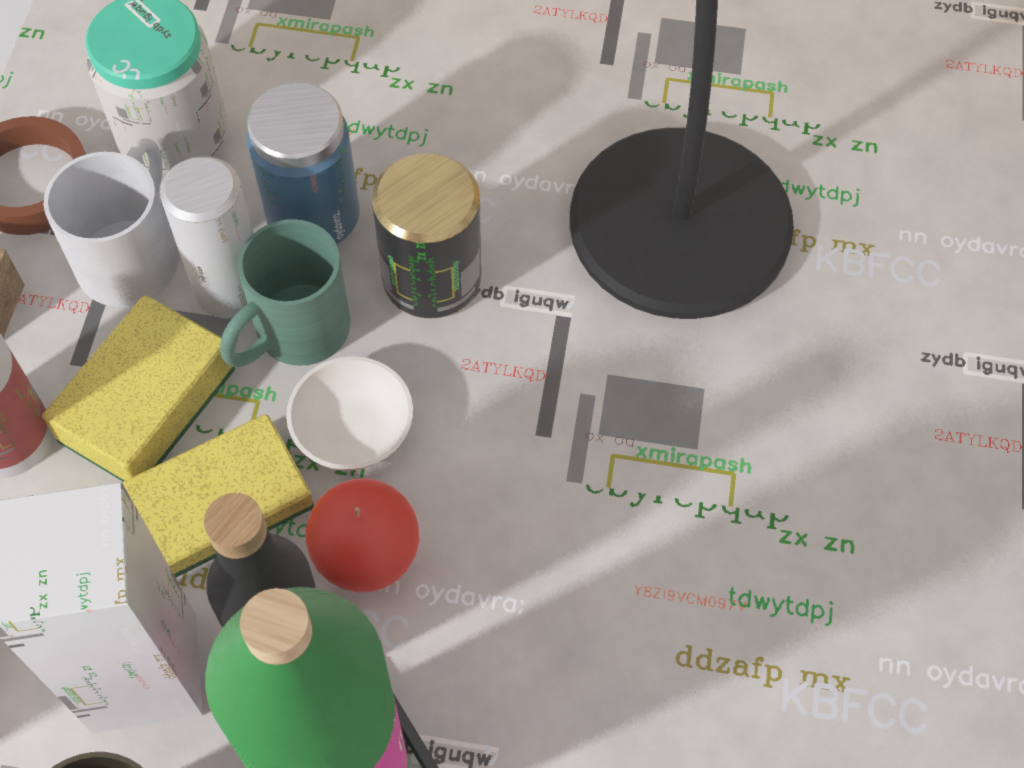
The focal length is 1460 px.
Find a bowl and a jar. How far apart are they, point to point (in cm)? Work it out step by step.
Bowl: pixel (349, 413), depth ≈ 103.5 cm
Jar: pixel (156, 79), depth ≈ 103.8 cm
Difference in the image plane ≈ 27.4 cm
Depth difference = 103.8 − 103.5 = 0.3 cm
Straight-line distance = √(difference in the image plane² + depth difference²) = √(27.4² + 0.3²) = 27.4 cm
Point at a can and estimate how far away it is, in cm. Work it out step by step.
Position in the image: (209, 230)
Edges: (179, 248), (250, 225)
Size in the image = √((250 − 179)² + (248 − 225)²) = 75 px
Physical size ≈ 5.1 cm
Distance from the camera = focal length × physical size / size in the image = 1460 × 5.1 / 75 = 99.3 cm
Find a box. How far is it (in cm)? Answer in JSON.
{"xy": [97, 608], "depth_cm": 74.6}
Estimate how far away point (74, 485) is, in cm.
101.2
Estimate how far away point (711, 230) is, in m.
1.094
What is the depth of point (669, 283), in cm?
107.2
